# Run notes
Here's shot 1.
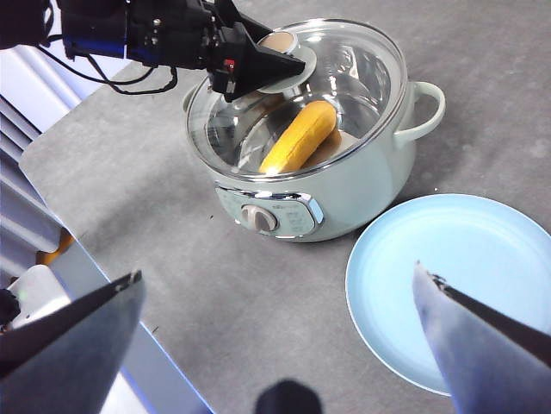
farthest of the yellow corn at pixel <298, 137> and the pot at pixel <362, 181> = the yellow corn
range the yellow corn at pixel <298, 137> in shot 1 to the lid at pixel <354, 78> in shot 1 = 11 cm
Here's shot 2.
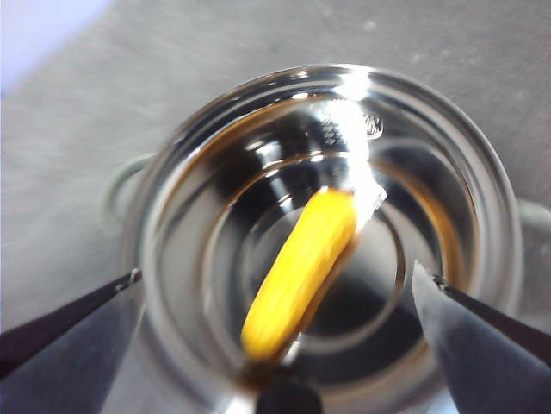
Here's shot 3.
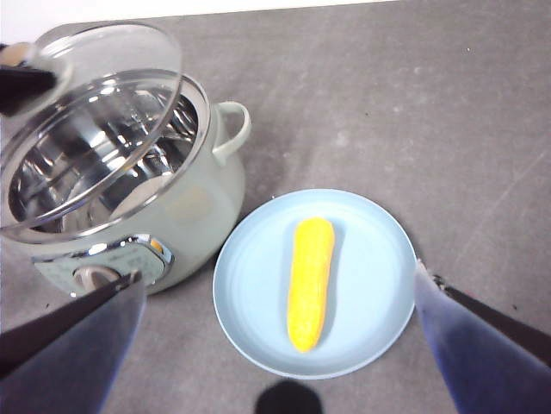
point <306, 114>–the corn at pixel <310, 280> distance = 29 cm
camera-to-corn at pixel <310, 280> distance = 36 cm
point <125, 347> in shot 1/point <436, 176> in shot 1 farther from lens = point <436, 176> in shot 1
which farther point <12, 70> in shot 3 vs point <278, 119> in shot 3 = point <278, 119> in shot 3
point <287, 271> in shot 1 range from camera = 46 cm
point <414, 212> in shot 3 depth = 43 cm
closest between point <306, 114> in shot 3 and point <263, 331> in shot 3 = point <263, 331> in shot 3
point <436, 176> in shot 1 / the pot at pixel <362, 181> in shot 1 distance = 14 cm
